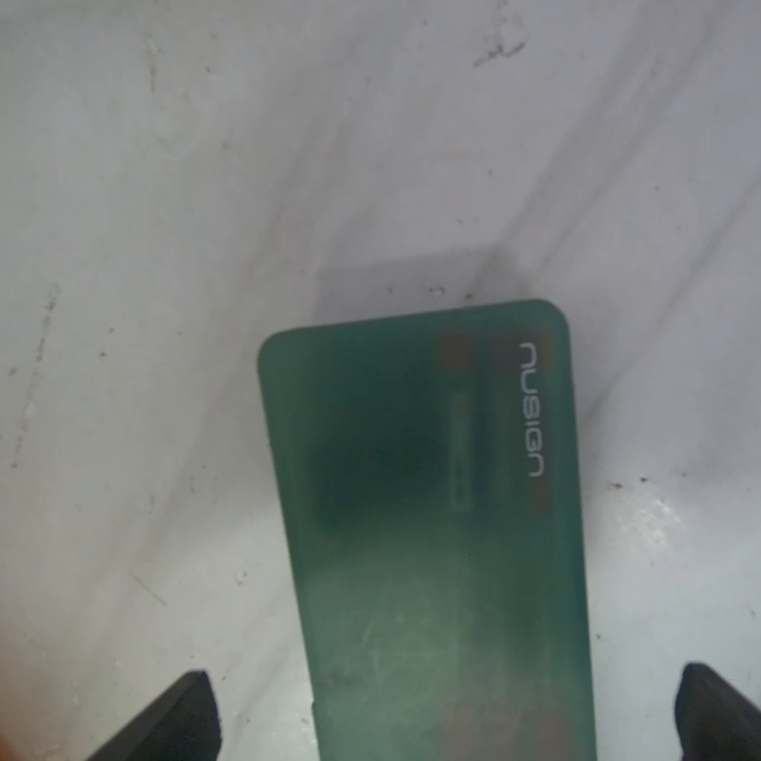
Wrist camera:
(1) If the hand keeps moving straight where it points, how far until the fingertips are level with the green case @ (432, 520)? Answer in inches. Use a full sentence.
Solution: Along the tool axis, the green case @ (432, 520) sits beyond the tool tip by 1.0 in.
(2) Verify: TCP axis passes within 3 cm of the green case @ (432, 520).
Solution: yes
